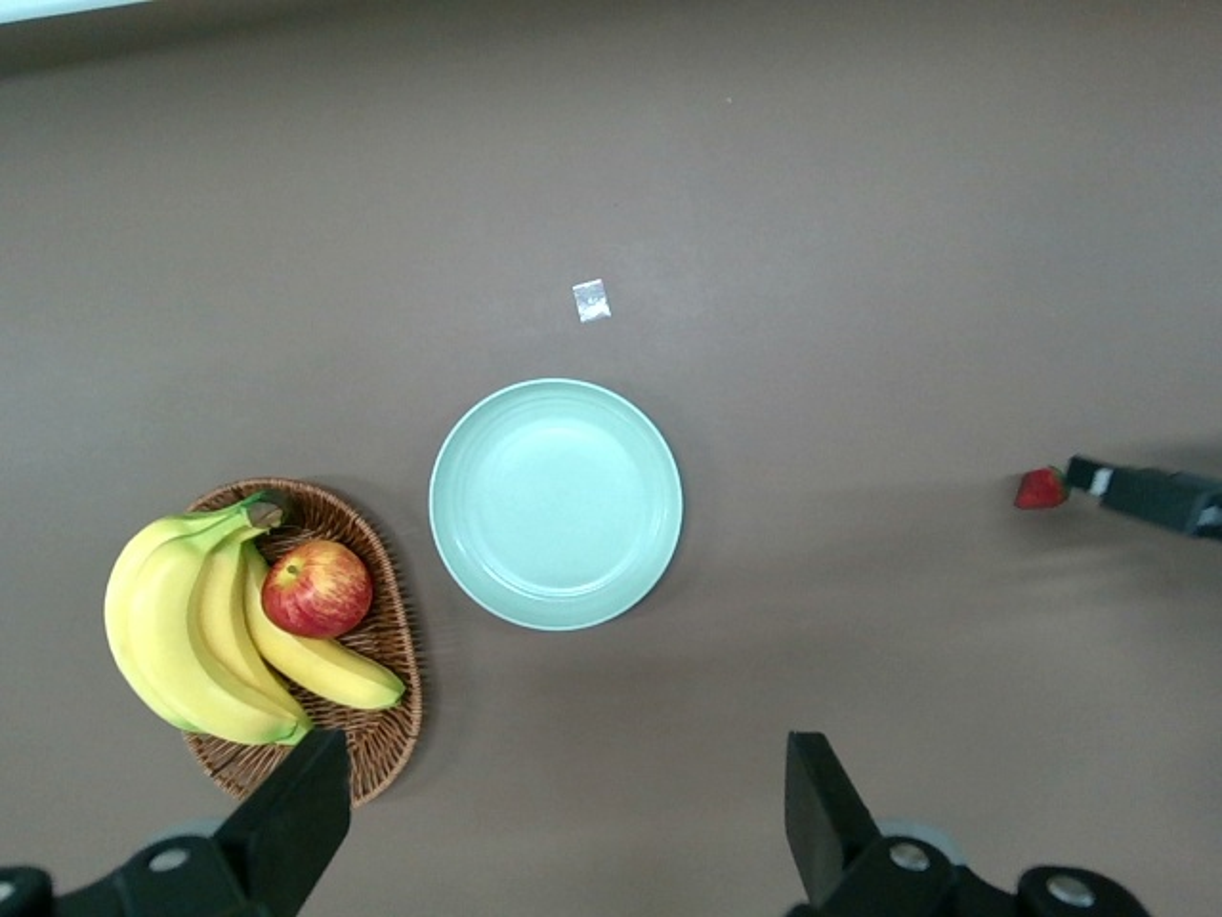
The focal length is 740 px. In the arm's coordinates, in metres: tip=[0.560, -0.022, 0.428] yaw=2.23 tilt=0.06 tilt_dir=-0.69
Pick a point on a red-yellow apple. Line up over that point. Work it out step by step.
Red-yellow apple: pixel (319, 587)
Where the gripper would land: (636, 490)
Error right in the picture ≈ -0.234 m
Error up in the picture ≈ -0.062 m
Picture right, in the arm's axes = (cos(yaw), sin(yaw)) = (cos(2.23), sin(2.23)) = (-0.612, 0.790)
Picture up, in the arm's axes = (-sin(yaw), cos(yaw)) = (-0.790, -0.612)
Move = error right × picture right + error up × picture up = -0.234 × (-0.612, 0.790) + (-0.062) × (-0.790, -0.612) = (0.192, -0.147) m
Target = tip + move = (0.560, -0.022) + (0.192, -0.147) = (0.752, -0.169) m
Length of the move = √(0.192² + (-0.147)²) = 0.242 m
Lined up before moving (within 0.02 m)? 0.242 ≥ 0.02, so no
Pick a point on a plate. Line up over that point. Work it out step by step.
Plate: pixel (554, 491)
Where the gripper would land: (636, 490)
Error right in the picture ≈ -0.065 m
Error up in the picture ≈ 0.000 m
Picture right, in the arm's axes = (cos(yaw), sin(yaw)) = (cos(2.23), sin(2.23)) = (-0.612, 0.790)
Picture up, in the arm's axes = (-sin(yaw), cos(yaw)) = (-0.790, -0.612)
Move = error right × picture right + error up × picture up = -0.065 × (-0.612, 0.790) + 0.000 × (-0.790, -0.612) = (0.040, -0.051) m
Target = tip + move = (0.560, -0.022) + (0.040, -0.051) = (0.600, -0.073) m
Length of the move = √(0.040² + (-0.051)²) = 0.065 m
Lined up before moving (within 0.02 m)? 0.065 ≥ 0.02, so no
